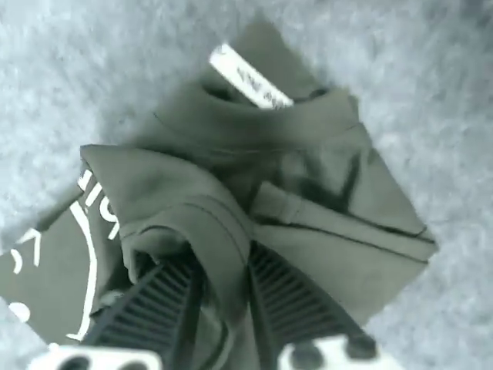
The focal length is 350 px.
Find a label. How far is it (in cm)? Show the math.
Location: (225, 59)
Edge pixels: (214, 51), (280, 108)
Apparent size = √((280 − 214)² + (108 − 51)²) = 87 px
Actual size ≈ 3.5 cm
Depth = focal length × actual size ÷ apparent size = 350 × 3.5 ÷ 87 = 14.1 cm
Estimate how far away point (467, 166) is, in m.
0.164
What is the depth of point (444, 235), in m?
0.169
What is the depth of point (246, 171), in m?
0.148
